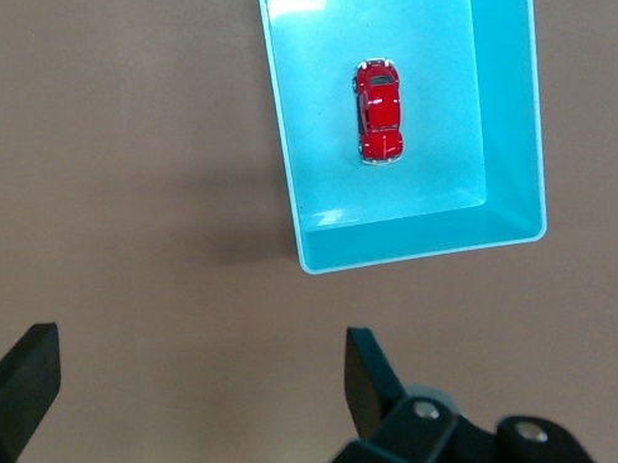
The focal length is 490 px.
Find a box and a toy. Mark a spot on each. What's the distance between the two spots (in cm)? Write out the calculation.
Box: pixel (283, 134), depth: about 46.8 cm
Toy: pixel (380, 114), depth: about 51.4 cm
Difference across the image: about 10.9 cm
Depth difference = 51.4 - 46.8 = 4.6 cm
Total distance = sqrt(difference across the image^2 + depth difference^2) = sqrt(10.9^2 + 4.6^2) = 11.8 cm
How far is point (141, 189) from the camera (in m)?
0.573
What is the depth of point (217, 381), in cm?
61.2
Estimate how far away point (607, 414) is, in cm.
60.4
